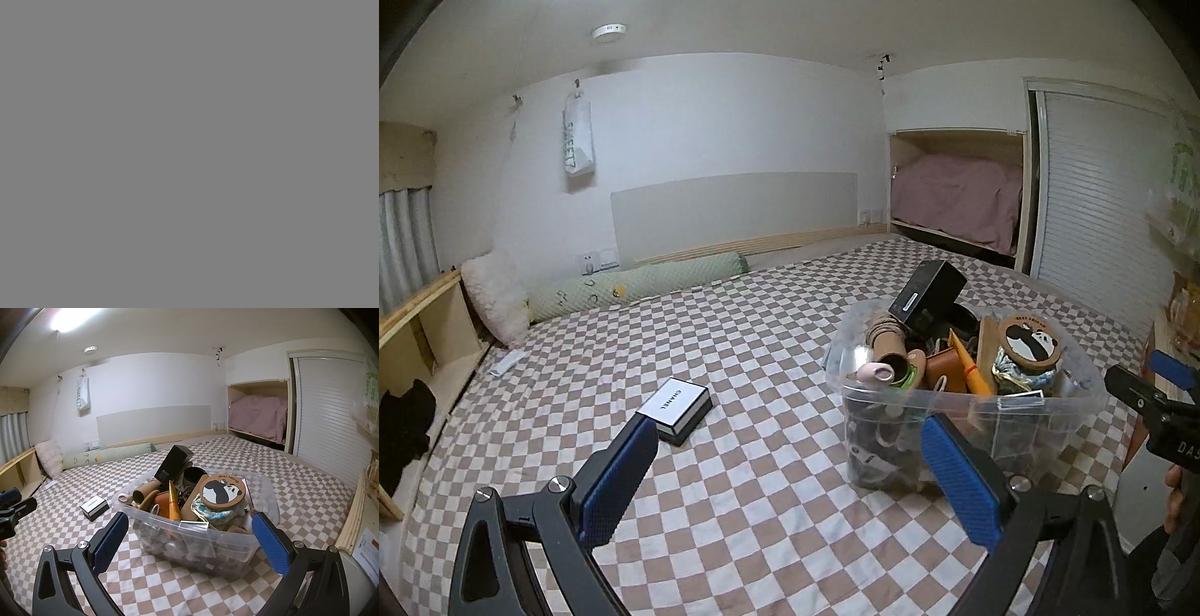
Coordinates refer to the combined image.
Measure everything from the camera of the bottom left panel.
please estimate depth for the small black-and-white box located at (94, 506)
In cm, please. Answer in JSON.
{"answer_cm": 52.9}
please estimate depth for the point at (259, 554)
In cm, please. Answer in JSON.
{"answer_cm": 34.3}
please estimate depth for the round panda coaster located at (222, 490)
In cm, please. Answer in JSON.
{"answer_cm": 29.7}
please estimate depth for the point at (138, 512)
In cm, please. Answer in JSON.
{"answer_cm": 28.1}
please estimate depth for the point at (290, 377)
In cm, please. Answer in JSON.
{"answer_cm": 72.0}
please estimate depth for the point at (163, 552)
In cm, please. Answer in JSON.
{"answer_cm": 34.8}
